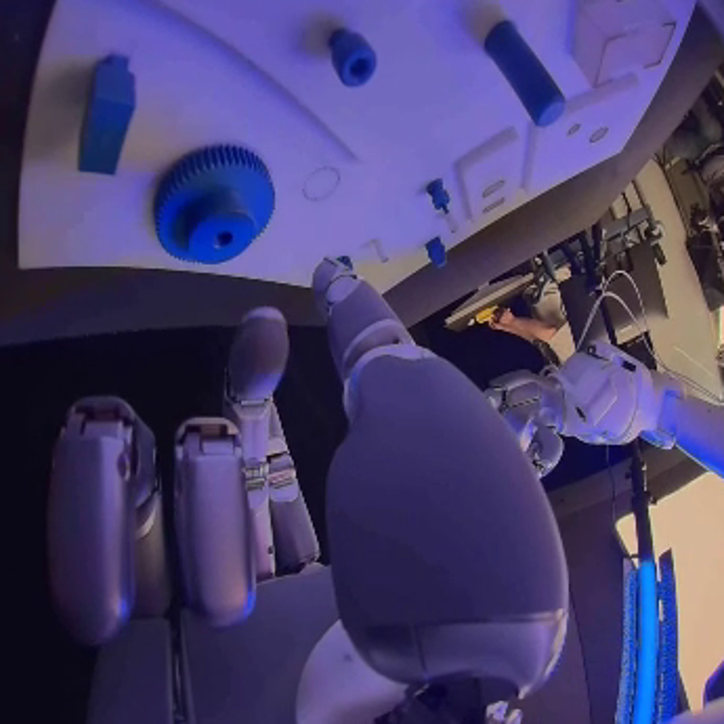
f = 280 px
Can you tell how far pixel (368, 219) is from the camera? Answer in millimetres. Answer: 216
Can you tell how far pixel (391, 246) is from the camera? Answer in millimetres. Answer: 280
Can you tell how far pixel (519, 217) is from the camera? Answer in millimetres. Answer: 345
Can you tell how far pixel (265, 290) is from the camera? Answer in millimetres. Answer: 253
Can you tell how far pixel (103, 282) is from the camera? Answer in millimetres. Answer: 119
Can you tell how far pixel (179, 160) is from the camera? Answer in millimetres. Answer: 93
